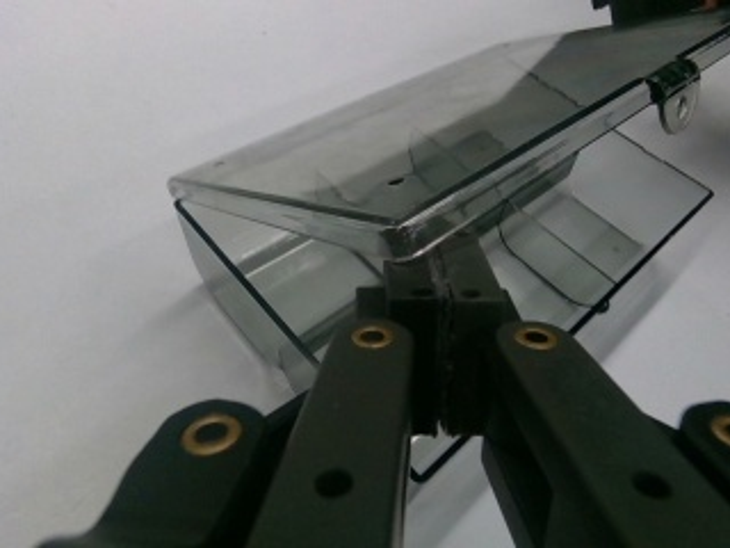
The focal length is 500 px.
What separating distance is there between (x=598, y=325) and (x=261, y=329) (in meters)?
0.145

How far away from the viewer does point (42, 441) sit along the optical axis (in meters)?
0.166

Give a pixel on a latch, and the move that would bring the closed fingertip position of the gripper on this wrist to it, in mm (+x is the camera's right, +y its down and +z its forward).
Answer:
(676, 97), offset (78, -46, 28)

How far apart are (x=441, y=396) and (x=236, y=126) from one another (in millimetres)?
223

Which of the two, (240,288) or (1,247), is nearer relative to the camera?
(240,288)

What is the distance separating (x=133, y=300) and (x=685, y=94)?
20.5 cm

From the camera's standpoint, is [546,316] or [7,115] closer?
[546,316]

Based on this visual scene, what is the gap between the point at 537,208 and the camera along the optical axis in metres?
0.246

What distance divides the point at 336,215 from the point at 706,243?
24.2 centimetres

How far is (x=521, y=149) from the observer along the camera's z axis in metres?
0.105

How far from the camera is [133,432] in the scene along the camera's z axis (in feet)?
0.559

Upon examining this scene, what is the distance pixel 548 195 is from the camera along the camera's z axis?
24.9 cm

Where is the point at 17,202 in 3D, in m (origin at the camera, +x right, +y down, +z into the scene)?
(-0.153, -0.032, 0.226)

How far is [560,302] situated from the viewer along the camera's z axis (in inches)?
8.49

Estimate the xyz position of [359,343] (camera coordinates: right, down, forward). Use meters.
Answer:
(-0.001, 0.011, 0.078)

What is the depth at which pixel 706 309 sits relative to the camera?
0.226 meters

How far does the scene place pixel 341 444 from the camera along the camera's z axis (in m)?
0.057

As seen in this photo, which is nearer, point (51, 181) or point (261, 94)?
point (51, 181)
